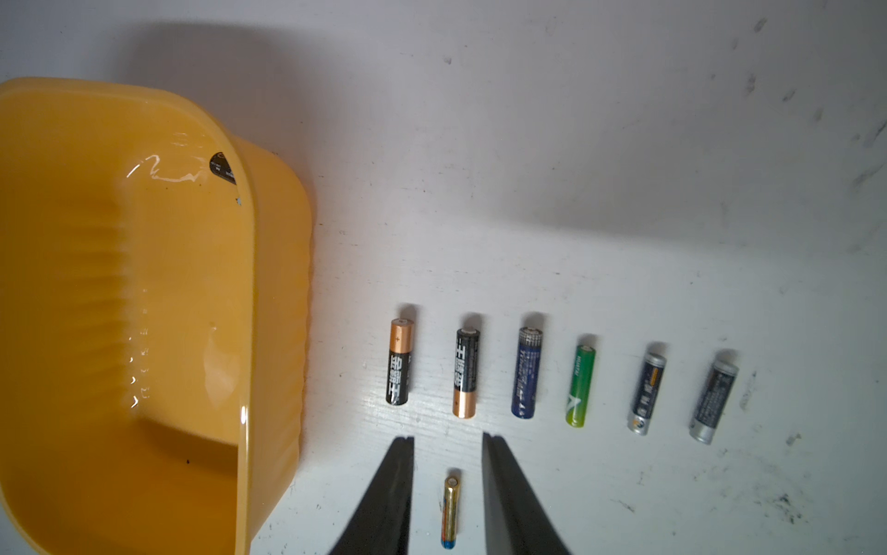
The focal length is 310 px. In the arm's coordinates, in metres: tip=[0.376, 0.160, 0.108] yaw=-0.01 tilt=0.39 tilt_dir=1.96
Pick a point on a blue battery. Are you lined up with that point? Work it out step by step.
Blue battery: at (531, 336)
Going straight down, the gripper lands at: (467, 355)
Offset right in the picture: about 0.035 m
Offset up in the picture: about 0.012 m
Picture right, in the arm's axes = (cos(yaw), sin(yaw)) = (cos(-0.01), sin(-0.01)) = (1.000, -0.010)
Picture up, in the arm's axes = (-sin(yaw), cos(yaw)) = (0.010, 1.000)
Move = offset right * picture right + offset up * picture up = 0.035 * (1.000, -0.010) + 0.012 * (0.010, 1.000) = (0.035, 0.012) m
Target = tip + move = (0.376, 0.160) + (0.035, 0.012) = (0.411, 0.172) m
Length of the move = sqrt(0.035^2 + 0.012^2) = 0.037 m
Lined up (within 0.02 m)? 0.037 >= 0.02, so no
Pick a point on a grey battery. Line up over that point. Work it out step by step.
Grey battery: at (722, 374)
Going straight down, the gripper lands at: (467, 355)
Offset right in the picture: about 0.132 m
Offset up in the picture: about -0.003 m
Picture right, in the arm's axes = (cos(yaw), sin(yaw)) = (cos(-0.01), sin(-0.01)) = (1.000, -0.010)
Picture up, in the arm's axes = (-sin(yaw), cos(yaw)) = (0.010, 1.000)
Move = offset right * picture right + offset up * picture up = 0.132 * (1.000, -0.010) + (-0.003) * (0.010, 1.000) = (0.132, -0.004) m
Target = tip + move = (0.376, 0.160) + (0.132, -0.004) = (0.508, 0.156) m
Length of the move = sqrt(0.132^2 + (-0.004)^2) = 0.132 m
Lined up to begin with (within 0.02 m)? 0.132 >= 0.02, so no
